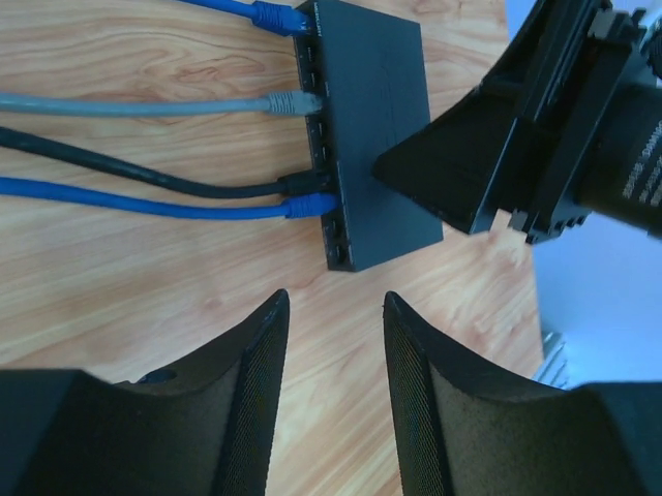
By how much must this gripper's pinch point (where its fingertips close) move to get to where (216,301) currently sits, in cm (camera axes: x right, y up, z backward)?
(-6.2, -0.6, -6.0)

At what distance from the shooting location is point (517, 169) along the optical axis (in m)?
0.17

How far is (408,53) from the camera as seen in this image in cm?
27.5

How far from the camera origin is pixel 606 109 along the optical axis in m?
0.16

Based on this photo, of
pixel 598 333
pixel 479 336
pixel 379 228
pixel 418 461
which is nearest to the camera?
pixel 418 461

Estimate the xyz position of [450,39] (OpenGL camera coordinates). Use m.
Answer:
(0.101, 0.190, -0.359)

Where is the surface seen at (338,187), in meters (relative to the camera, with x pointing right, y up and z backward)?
(0.000, 0.037, -0.236)

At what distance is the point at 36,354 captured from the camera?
15.6 centimetres

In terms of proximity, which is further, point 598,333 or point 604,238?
point 598,333

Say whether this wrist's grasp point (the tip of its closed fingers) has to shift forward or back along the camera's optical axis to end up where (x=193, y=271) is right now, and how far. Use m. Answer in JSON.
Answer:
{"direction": "forward", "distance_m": 0.051}

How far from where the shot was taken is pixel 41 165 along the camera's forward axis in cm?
15.6

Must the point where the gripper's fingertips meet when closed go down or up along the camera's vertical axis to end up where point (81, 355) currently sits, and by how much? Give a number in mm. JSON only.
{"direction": "down", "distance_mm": 23}

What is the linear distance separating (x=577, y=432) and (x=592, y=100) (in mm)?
158

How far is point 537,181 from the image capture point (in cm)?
17.6

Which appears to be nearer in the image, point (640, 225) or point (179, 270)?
point (640, 225)

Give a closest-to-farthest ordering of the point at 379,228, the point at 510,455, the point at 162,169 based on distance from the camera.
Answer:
1. the point at 510,455
2. the point at 162,169
3. the point at 379,228

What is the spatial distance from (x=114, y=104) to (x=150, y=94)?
2.1cm

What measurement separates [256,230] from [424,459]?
0.542ft

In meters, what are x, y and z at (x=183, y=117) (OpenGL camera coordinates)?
(-0.075, 0.065, -0.194)

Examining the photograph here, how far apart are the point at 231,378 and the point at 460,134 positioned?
160 mm

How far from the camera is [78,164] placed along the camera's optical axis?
16.2cm

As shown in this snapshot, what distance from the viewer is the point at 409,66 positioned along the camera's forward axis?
0.908ft

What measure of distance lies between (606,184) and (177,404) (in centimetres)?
17.8

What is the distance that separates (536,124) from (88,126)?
18.3cm

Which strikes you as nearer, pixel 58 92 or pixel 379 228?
pixel 58 92

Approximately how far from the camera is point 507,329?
0.46 metres

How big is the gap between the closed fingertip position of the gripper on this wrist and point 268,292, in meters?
0.09
